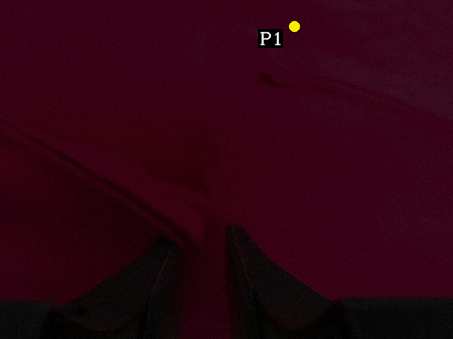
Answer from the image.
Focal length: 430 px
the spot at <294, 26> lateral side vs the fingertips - Right.
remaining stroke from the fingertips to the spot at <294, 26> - 0.07 m.
